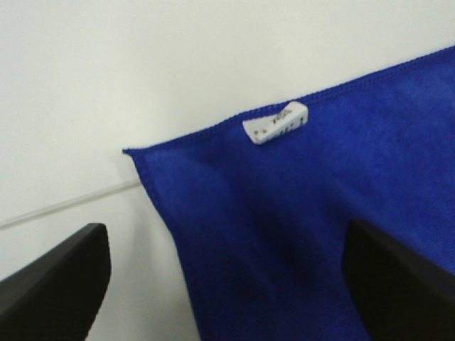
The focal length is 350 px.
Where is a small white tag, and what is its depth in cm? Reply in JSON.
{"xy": [275, 123], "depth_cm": 17.6}
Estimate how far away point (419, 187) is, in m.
0.17
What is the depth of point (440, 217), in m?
0.16
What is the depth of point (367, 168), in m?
0.17
